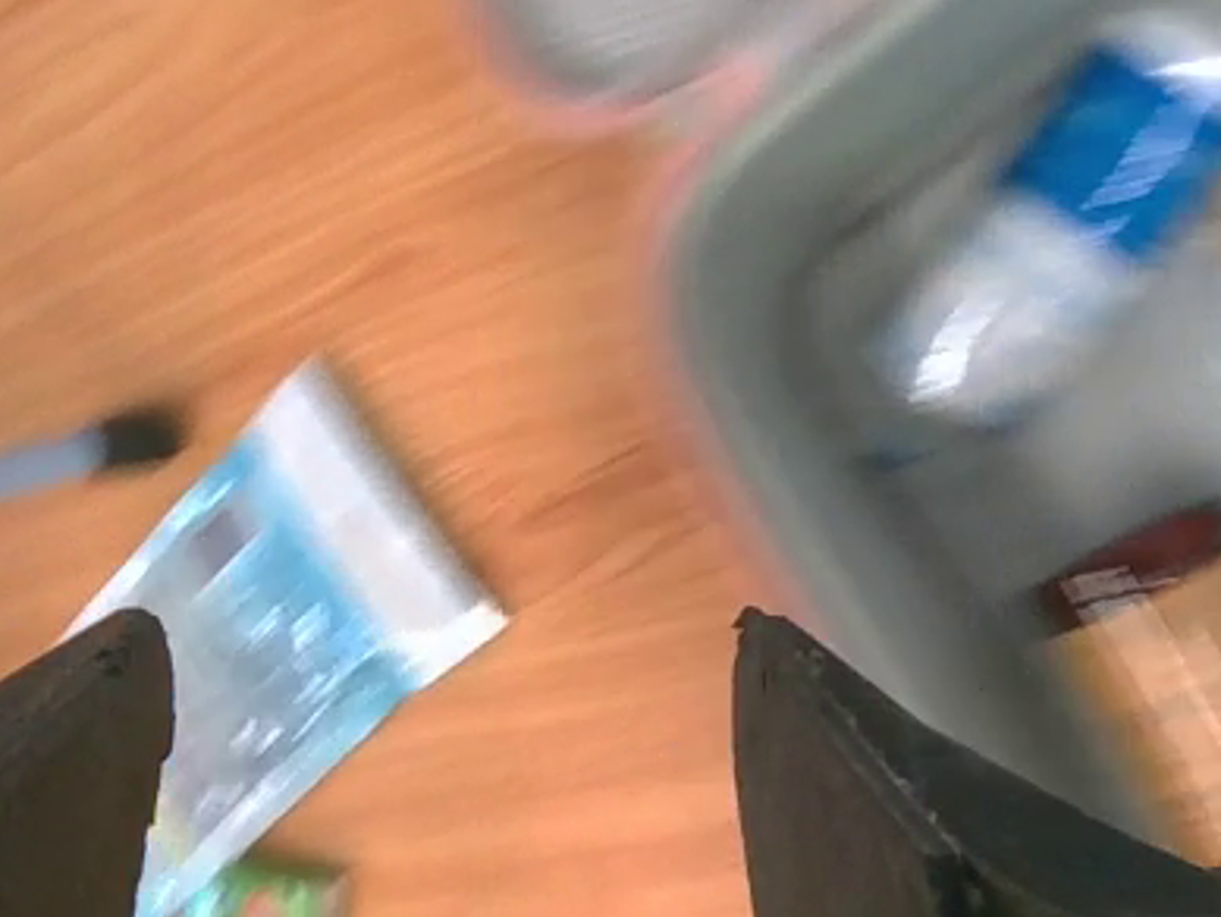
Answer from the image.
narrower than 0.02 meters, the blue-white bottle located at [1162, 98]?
No
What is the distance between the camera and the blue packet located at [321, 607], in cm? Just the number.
37
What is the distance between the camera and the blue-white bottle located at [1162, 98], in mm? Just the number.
243
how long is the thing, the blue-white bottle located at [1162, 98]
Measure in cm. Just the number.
9
